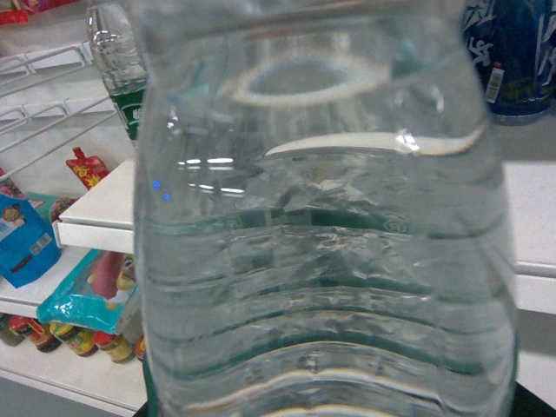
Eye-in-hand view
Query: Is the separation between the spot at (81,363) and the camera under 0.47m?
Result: No.
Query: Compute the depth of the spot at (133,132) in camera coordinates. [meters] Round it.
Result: 0.39m.
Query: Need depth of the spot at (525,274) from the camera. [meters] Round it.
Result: 0.25m.
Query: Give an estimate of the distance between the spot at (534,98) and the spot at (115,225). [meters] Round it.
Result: 0.48m.
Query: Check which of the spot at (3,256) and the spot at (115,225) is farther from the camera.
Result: The spot at (3,256).
